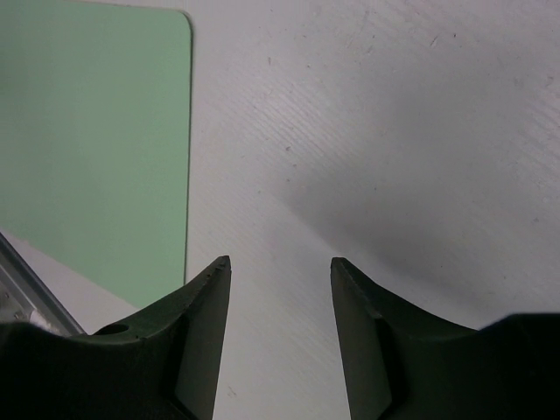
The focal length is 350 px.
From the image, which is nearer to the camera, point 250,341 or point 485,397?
point 485,397

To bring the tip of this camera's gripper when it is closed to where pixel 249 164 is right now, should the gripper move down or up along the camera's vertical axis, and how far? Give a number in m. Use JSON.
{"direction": "up", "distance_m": 0.050}

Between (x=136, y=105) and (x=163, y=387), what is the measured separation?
0.641ft

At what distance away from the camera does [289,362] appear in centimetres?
21.7

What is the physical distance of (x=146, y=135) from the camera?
0.220 meters

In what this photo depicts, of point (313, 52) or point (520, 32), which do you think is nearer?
point (520, 32)

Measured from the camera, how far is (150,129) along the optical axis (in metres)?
0.217

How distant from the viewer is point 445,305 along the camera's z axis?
6.25 inches

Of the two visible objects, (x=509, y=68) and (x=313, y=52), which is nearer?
(x=509, y=68)

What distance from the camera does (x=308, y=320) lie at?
0.200 m

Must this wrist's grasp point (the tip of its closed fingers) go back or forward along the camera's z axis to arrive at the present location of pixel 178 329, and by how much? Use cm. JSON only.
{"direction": "back", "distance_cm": 7.3}

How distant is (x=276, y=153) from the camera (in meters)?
0.179

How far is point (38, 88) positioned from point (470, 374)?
1.076 ft

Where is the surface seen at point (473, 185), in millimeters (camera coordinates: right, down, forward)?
(77, -11, 139)

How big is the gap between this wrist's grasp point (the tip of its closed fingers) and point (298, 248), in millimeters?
42

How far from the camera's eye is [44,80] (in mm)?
256

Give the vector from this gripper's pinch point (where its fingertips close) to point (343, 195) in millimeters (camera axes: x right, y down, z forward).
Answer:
(31, -31, 19)

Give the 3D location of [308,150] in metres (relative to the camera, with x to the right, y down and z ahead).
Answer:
(0.012, -0.030, 0.170)

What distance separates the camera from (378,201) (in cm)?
16.0

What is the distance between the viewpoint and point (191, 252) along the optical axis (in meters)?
0.231

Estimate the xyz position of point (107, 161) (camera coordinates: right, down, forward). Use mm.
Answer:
(-128, -37, 247)

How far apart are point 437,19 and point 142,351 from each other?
14.6 centimetres

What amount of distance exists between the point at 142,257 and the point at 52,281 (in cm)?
15.6

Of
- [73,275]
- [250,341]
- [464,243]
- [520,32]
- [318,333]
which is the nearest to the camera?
[520,32]

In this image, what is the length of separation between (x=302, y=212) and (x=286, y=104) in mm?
55

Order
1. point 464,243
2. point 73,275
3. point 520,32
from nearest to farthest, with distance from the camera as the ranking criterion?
point 520,32
point 464,243
point 73,275

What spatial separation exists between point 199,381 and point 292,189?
0.354 ft
